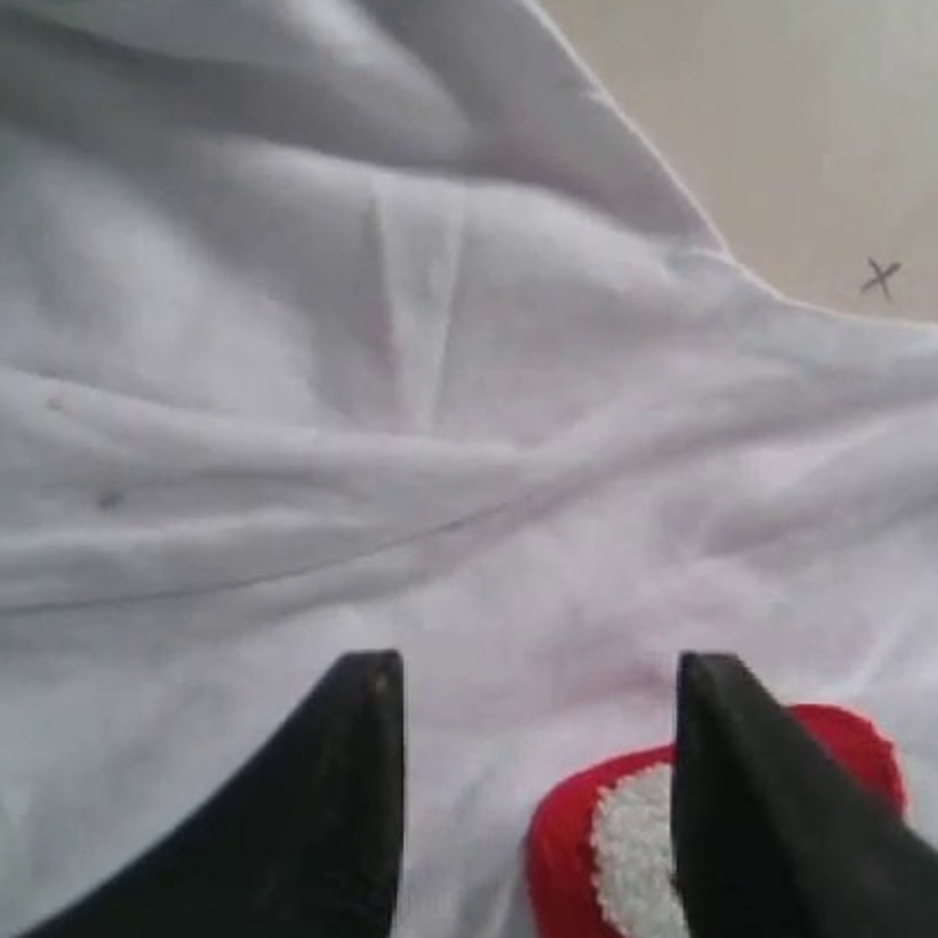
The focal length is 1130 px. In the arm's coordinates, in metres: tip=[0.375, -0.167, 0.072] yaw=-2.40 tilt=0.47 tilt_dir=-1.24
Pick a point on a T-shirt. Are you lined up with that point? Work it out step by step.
T-shirt: pixel (274, 324)
Going straight down, the gripper lands at: (444, 636)
Offset right in the image ≈ -0.032 m
Offset up in the image ≈ 0.058 m
Image right, in the arm's axes = (cos(yaw), sin(yaw)) = (cos(-2.40), sin(-2.40)) = (-0.737, -0.675)
Image up, in the arm's axes = (-sin(yaw), cos(yaw)) = (0.675, -0.737)
Move = offset right * image right + offset up * image up = -0.032 * (-0.737, -0.675) + 0.058 * (0.675, -0.737) = (0.063, -0.021) m
Goal = tip + move = (0.375, -0.167) + (0.063, -0.021) = (0.438, -0.188) m
Distance to move = sqrt(0.063^2 + (-0.021)^2) = 0.066 m
Lined up (within 0.02 m)? 0.066 >= 0.02, so no
